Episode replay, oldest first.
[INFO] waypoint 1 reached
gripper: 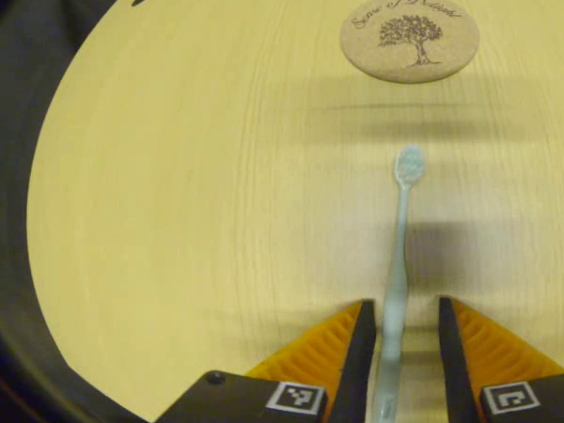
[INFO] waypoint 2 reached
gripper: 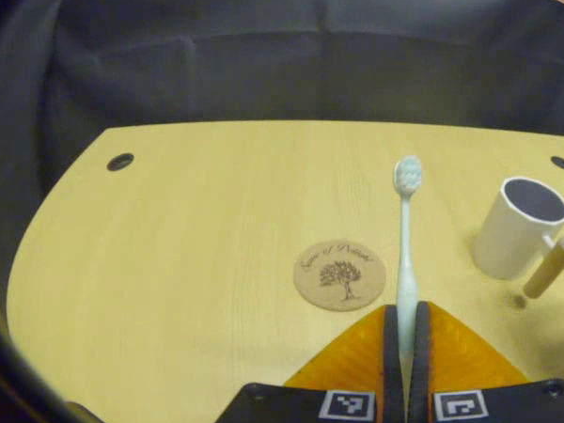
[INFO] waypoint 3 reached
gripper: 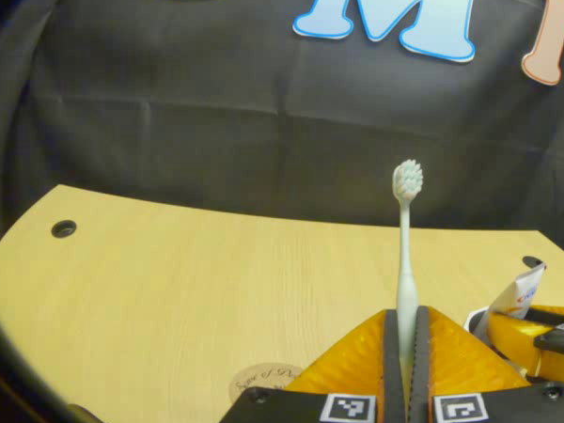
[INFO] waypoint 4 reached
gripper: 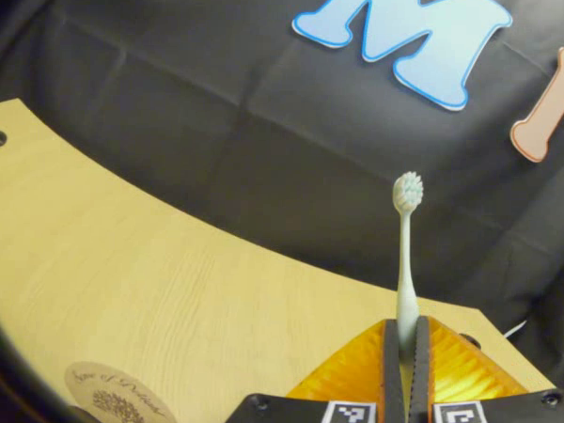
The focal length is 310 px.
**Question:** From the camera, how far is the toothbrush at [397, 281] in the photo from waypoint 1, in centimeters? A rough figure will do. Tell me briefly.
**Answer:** 15 centimeters, roughly.

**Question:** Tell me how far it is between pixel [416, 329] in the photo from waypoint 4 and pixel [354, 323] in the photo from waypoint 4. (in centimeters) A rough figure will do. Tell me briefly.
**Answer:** approx 33 centimeters

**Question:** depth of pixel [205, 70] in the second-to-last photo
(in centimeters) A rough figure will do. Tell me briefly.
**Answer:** 59 centimeters.

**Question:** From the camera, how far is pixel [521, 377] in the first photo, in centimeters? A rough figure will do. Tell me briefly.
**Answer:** Pixel [521, 377] in the first photo sits about 6 centimeters away.

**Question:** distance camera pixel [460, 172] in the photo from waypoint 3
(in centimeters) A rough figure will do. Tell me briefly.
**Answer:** Close to 60 centimeters.

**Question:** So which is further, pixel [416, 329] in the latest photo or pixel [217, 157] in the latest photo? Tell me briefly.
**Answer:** My answer is pixel [217, 157] in the latest photo.

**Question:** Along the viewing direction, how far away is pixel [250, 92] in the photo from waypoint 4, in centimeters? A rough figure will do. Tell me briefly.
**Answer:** Roughly 53 centimeters from the viewpoint.

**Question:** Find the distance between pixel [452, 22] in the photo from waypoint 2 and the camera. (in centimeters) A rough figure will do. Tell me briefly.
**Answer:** 46 centimeters, roughly.

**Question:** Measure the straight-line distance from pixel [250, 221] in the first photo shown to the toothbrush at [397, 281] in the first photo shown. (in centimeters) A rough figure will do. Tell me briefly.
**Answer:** Somewhere around 10 centimeters.

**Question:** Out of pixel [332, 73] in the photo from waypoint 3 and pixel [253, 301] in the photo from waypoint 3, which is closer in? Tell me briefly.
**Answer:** Pixel [253, 301] in the photo from waypoint 3, it seems.

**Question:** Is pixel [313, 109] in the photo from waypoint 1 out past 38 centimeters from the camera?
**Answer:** No.

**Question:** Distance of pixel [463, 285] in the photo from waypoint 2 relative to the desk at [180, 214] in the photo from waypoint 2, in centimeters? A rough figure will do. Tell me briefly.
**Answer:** I'd say 38 centimeters.

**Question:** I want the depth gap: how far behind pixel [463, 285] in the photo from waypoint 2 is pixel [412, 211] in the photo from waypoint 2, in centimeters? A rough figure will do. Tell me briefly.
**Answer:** 11 centimeters behind.

